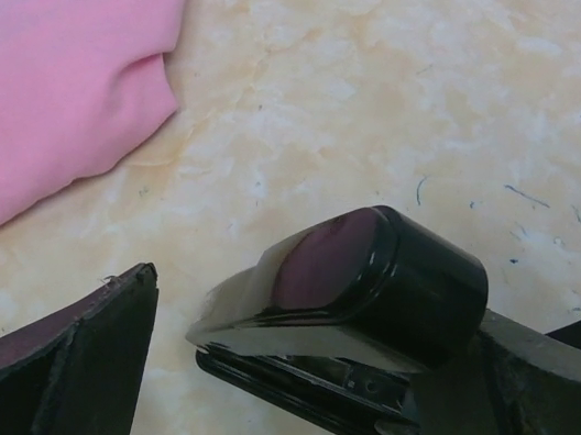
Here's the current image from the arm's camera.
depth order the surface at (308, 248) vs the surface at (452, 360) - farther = the surface at (308, 248)
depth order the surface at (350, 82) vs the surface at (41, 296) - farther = the surface at (350, 82)
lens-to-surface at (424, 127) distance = 10.9 inches
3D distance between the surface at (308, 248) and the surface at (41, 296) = 7.4 inches
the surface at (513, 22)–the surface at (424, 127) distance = 4.1 inches
